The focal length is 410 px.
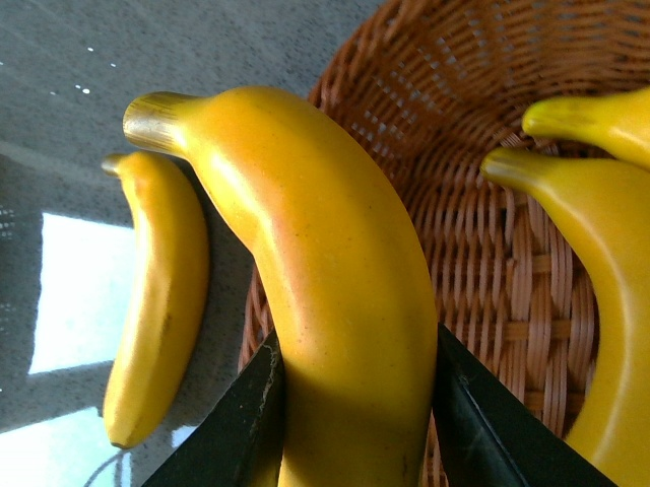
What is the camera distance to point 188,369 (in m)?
0.257

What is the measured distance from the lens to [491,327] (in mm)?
181

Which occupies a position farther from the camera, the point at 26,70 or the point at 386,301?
the point at 26,70

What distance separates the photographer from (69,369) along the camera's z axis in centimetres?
29.6

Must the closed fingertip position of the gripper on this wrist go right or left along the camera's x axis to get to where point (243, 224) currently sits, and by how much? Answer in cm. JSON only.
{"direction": "left", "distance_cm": 2.6}

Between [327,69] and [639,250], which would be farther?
[327,69]

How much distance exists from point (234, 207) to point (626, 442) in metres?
0.140

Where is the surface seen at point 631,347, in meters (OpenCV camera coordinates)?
(0.102, 0.033, 0.133)

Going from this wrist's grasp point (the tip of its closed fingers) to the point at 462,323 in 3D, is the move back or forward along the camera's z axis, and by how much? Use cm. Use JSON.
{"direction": "forward", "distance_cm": 8.4}

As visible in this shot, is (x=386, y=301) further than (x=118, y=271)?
No

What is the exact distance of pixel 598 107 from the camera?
0.498ft

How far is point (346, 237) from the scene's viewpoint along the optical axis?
0.078 metres

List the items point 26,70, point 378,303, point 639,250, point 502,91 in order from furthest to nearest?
point 26,70 > point 502,91 > point 639,250 > point 378,303

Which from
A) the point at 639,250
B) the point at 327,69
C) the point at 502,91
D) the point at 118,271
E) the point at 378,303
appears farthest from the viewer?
the point at 118,271

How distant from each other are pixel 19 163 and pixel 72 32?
12.0cm

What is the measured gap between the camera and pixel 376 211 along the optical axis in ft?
0.265

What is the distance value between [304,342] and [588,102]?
5.90 inches

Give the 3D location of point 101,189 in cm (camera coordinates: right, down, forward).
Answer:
(-17.0, -4.5, 30.5)

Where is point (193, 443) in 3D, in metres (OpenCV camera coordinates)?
(-0.020, 0.030, 0.062)

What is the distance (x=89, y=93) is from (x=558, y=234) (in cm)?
34.4

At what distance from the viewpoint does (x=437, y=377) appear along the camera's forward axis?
8.8 centimetres

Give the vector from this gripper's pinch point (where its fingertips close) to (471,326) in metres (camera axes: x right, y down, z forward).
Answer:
(0.058, 0.013, 0.082)

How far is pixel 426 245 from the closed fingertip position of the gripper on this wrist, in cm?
10.6

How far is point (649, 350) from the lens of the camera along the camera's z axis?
0.129 m

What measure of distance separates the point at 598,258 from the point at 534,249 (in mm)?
35

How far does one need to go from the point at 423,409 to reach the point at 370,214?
40 millimetres

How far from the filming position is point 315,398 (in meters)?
0.078
